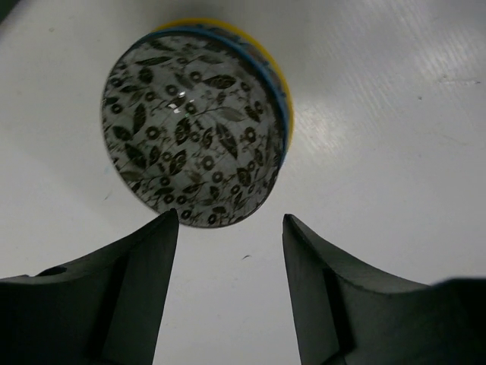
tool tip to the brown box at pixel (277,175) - can't see any brown box
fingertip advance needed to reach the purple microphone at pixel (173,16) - can't see any purple microphone
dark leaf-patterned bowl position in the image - (194,128)
